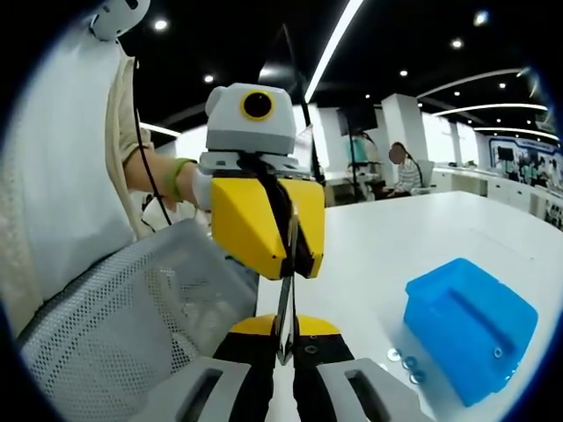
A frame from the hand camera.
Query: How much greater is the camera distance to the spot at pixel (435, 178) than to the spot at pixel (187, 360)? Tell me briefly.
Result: Close to 218.3 cm.
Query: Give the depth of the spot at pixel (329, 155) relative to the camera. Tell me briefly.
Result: Depth: 419.6 cm.
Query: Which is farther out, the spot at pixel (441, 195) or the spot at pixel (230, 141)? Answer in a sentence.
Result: It's the spot at pixel (441, 195).
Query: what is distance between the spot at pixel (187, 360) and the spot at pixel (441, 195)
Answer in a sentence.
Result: My estimate is 110.5 cm.
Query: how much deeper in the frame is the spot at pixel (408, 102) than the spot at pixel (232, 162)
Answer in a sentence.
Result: The spot at pixel (408, 102) sits 255.2 cm further back.
